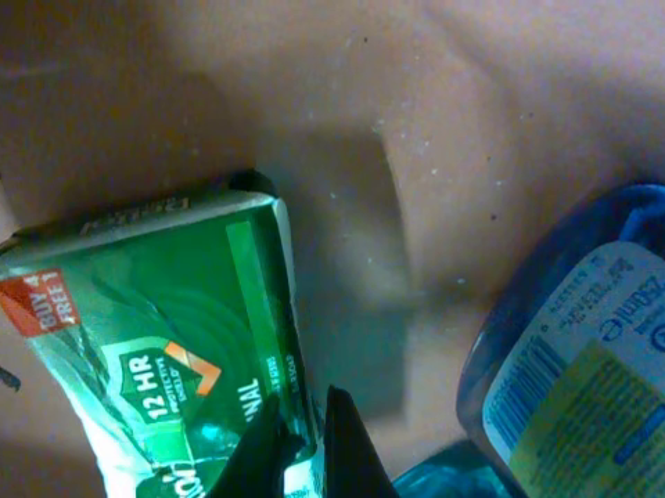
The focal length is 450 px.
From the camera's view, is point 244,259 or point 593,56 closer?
point 244,259

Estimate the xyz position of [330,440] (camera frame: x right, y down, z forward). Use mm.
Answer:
(-1, 30, 71)

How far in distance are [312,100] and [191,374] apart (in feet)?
0.208

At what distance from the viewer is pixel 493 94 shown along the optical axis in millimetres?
105

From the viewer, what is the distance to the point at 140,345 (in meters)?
0.086

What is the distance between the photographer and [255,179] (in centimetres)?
10.0

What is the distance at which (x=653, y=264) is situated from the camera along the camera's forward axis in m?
0.095

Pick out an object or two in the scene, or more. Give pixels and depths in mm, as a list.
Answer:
- green pack (182,374): 90 mm

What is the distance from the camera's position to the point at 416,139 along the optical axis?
0.105 metres

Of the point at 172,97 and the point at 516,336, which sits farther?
the point at 516,336

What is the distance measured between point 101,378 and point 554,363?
9.7 cm

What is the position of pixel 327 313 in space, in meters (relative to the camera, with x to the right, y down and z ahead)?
(-0.002, 0.017, 0.120)

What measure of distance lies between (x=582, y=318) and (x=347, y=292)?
2.07 inches

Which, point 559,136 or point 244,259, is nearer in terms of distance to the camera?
point 244,259

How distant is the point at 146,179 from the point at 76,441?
0.083m

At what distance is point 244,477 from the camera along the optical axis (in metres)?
0.060

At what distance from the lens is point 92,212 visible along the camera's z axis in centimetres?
9.8

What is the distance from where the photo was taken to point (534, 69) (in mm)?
104
